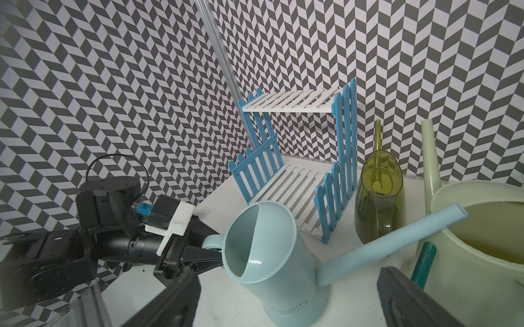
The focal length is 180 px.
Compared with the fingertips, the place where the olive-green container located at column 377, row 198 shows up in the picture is higher.
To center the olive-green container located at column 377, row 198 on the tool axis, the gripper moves 188 millimetres to the right and 108 millimetres down.
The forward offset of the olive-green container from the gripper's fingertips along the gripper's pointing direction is 221 millimetres.
